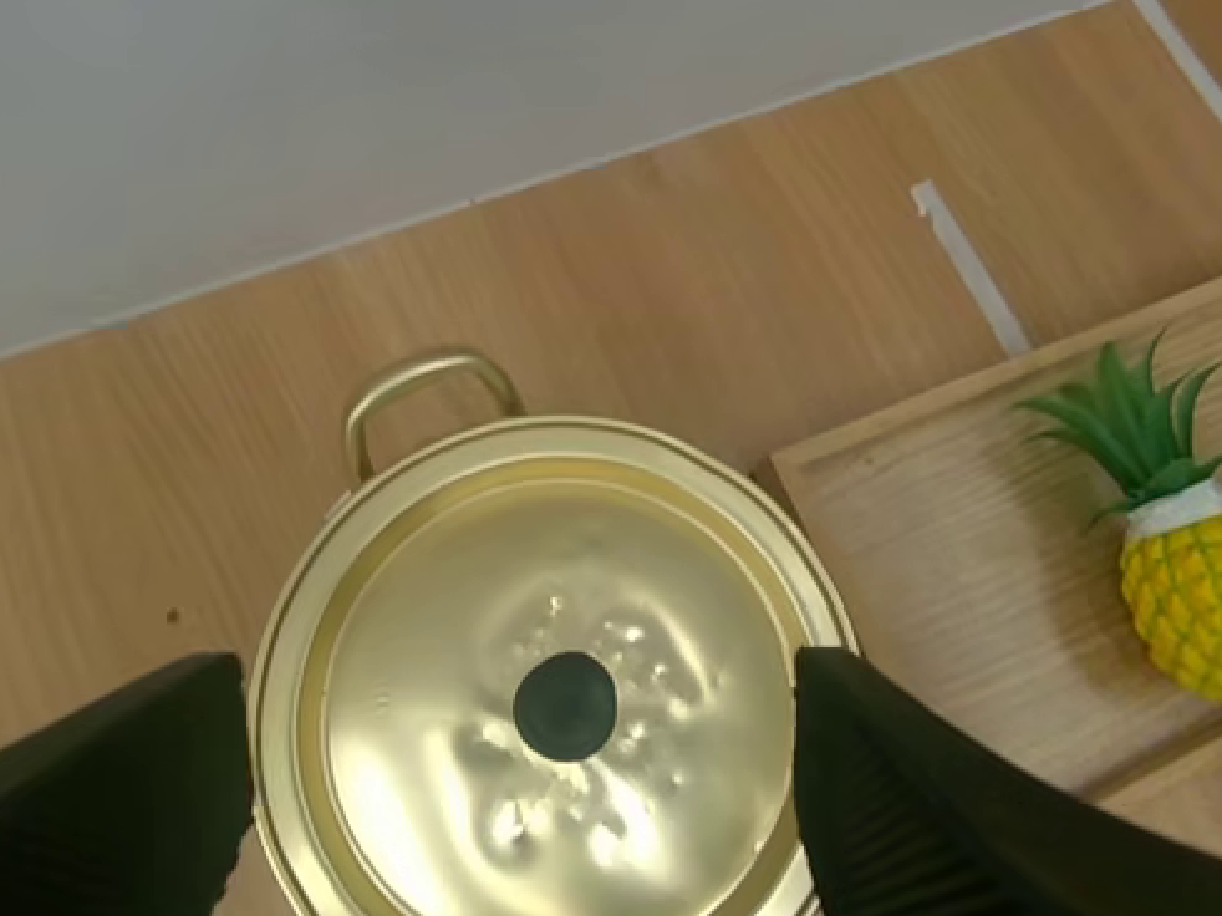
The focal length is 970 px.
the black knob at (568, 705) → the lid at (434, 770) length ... 42 millimeters
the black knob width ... 27 millimeters
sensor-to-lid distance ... 262 millimeters
